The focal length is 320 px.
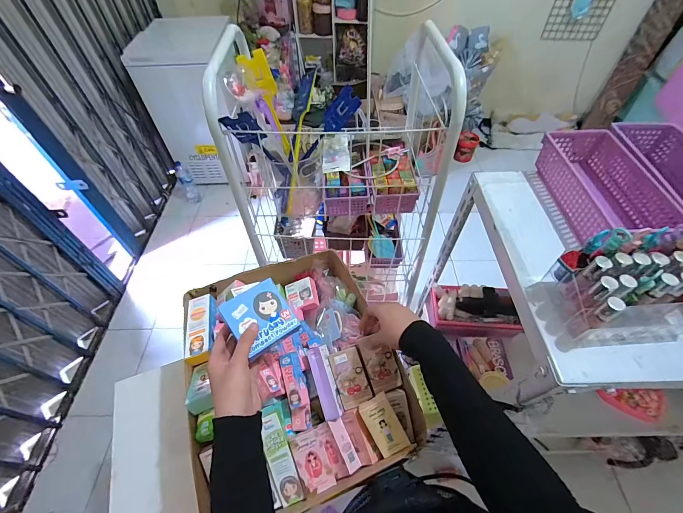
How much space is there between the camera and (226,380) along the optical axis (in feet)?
1.28

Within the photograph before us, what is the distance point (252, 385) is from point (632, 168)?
0.68 meters

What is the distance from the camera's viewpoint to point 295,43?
202.7cm

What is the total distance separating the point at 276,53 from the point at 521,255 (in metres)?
2.00

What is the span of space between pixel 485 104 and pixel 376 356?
245.0 cm

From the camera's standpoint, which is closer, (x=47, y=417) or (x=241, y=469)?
(x=241, y=469)

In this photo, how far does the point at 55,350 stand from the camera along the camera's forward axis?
1350 millimetres

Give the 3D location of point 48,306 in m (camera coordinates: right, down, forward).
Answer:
(-1.210, 0.207, 1.316)

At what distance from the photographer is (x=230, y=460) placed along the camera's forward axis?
1.177 feet

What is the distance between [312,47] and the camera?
2.07m

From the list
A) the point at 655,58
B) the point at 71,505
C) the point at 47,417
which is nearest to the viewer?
the point at 71,505

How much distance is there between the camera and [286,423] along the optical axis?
1.696 ft

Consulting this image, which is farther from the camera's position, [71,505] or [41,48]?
[41,48]

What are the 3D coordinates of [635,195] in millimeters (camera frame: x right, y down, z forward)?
(478, -99, 520)

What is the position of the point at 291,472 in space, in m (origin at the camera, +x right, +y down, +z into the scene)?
(-0.074, 0.321, 0.474)

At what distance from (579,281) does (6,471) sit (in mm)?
1909

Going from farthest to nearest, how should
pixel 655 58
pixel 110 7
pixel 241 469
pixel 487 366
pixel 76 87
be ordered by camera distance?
pixel 655 58, pixel 110 7, pixel 76 87, pixel 487 366, pixel 241 469

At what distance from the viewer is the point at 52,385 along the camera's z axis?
1335 millimetres

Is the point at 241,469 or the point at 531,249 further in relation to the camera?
the point at 531,249

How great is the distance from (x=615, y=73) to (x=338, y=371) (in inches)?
99.25

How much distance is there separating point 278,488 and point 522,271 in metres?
0.49

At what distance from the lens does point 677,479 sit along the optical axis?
119.2cm

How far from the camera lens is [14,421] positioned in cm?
118.4
